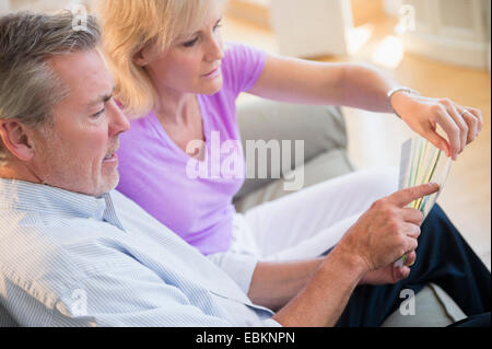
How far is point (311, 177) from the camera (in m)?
2.405
